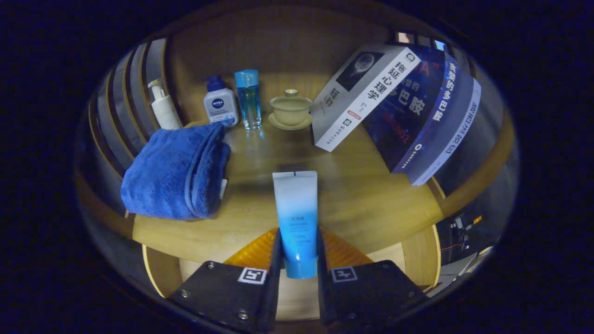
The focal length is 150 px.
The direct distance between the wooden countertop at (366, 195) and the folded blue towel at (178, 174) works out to 9.6 inches.
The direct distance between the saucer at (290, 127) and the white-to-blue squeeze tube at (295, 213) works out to 8.2 inches.
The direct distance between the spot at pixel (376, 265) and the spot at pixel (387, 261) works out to 0.3 inches.
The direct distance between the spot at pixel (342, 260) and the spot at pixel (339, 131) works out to 7.8 inches.
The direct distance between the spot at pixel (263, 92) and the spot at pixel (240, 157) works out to 7.6 inches.
